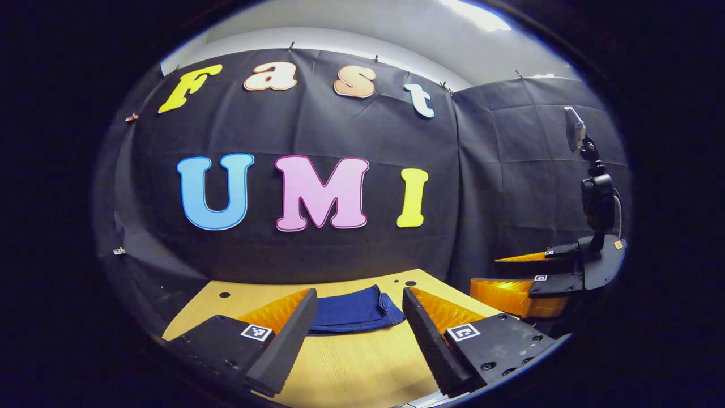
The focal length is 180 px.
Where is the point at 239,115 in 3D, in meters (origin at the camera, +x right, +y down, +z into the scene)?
(-0.479, -0.411, 0.503)

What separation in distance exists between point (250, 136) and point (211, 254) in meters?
0.574

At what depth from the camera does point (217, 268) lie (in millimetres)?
580

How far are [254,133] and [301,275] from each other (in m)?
0.674

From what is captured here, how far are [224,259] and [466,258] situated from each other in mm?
1198

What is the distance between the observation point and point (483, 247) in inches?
31.47

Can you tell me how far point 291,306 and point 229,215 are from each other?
2.045 feet

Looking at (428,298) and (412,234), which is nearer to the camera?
(428,298)

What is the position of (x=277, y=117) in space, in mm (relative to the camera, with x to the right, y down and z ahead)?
(-316, -381, 547)

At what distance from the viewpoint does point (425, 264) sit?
845 millimetres

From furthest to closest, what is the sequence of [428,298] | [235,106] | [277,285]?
[277,285]
[235,106]
[428,298]

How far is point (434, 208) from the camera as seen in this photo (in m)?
0.817

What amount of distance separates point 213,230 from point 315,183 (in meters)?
0.474

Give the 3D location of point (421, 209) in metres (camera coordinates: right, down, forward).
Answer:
(0.269, 0.010, 0.791)

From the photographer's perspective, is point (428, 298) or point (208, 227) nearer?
point (428, 298)

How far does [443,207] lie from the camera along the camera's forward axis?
0.832 meters

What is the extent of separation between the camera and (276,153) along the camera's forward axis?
567 millimetres

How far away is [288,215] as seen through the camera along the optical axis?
60.8 cm

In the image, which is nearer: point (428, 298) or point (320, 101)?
point (428, 298)

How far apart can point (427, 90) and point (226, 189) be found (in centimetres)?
108.2

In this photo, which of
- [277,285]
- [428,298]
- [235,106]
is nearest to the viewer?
[428,298]

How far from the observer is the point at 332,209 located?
2.192 feet

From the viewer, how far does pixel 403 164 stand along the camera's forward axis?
0.735 meters
